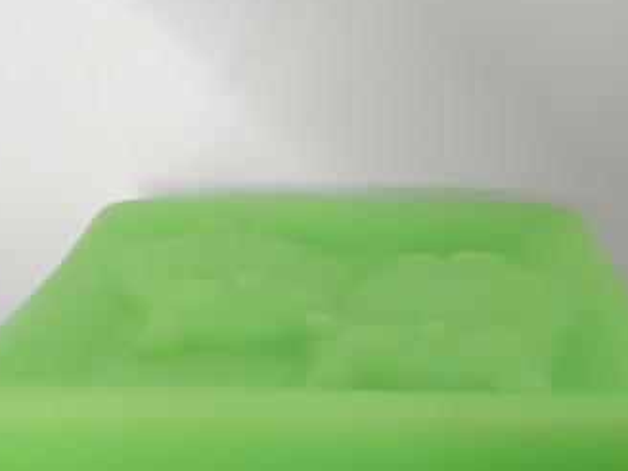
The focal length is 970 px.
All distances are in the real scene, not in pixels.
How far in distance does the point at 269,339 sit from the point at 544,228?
1.63 inches

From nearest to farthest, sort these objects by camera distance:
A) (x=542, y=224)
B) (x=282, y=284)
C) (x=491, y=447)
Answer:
(x=491, y=447) → (x=282, y=284) → (x=542, y=224)

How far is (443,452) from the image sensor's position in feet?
0.231

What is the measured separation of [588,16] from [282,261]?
4.8 centimetres

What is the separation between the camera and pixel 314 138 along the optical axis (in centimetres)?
11.8

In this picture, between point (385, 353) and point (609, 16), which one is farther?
point (609, 16)

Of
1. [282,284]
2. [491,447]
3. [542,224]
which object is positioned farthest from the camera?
[542,224]

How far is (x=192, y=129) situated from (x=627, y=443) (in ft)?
0.221

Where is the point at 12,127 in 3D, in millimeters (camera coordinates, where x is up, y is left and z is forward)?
(13, 36, 119)

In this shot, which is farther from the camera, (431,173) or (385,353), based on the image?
(431,173)

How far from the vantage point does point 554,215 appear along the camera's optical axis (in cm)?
11.4

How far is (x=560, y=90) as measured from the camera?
115 millimetres

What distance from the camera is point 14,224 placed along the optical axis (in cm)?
12.3

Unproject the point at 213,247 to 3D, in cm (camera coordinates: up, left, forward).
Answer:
(-0.1, 1.0, 9.8)

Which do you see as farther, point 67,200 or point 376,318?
point 67,200

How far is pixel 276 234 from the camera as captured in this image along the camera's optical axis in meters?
0.104

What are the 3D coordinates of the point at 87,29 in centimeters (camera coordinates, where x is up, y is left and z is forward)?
(2.4, 2.7, 11.5)

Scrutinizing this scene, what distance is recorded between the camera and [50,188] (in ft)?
0.397

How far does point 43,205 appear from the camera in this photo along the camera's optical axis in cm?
12.2

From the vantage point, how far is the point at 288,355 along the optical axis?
0.083 meters

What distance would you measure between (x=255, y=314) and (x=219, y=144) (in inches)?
1.49

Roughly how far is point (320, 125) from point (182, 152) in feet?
0.056
